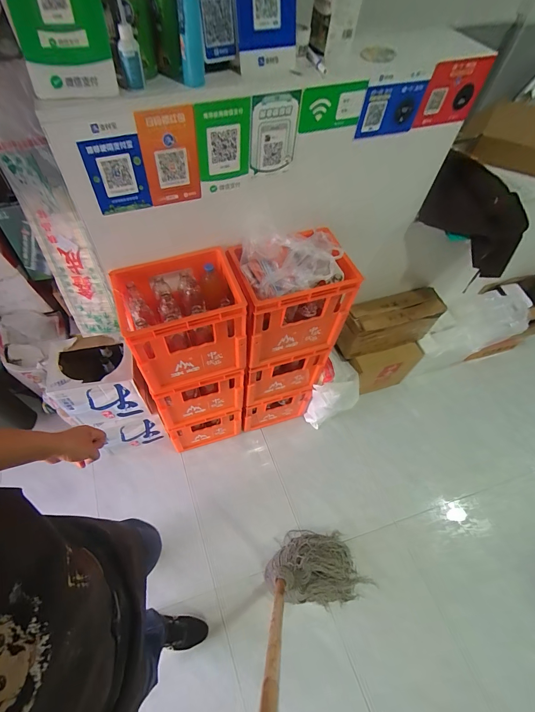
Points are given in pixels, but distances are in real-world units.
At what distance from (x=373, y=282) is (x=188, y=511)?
4.132ft

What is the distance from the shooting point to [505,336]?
5.024ft

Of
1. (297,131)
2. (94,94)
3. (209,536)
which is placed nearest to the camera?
(94,94)

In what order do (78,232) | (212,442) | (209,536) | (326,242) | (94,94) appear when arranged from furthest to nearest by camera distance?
1. (212,442)
2. (209,536)
3. (78,232)
4. (326,242)
5. (94,94)

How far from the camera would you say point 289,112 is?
796mm

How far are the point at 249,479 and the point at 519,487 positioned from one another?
1216 millimetres

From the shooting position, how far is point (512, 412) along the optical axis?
176.5 cm

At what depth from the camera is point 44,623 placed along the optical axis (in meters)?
0.245

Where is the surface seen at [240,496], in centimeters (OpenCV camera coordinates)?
(-12.6, 64.5, 138.4)

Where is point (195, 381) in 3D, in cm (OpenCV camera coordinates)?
(-23.6, 9.2, 102.4)

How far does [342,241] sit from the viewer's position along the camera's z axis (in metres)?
1.205

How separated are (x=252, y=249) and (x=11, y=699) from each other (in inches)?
34.90

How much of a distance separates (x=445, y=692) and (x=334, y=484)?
759 millimetres

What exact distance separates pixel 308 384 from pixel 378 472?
0.544 meters

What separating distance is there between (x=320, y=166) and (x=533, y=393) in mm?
1701

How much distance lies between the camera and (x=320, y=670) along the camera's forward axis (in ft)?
3.412

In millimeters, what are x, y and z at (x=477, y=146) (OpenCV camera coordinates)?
(798, -783, 1475)

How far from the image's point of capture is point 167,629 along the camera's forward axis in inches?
38.40

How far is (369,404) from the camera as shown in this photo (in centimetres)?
164.9

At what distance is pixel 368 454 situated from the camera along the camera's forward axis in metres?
1.505

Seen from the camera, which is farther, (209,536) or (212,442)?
(212,442)

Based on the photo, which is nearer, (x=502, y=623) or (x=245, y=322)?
(x=245, y=322)

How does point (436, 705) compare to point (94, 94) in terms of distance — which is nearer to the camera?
point (94, 94)
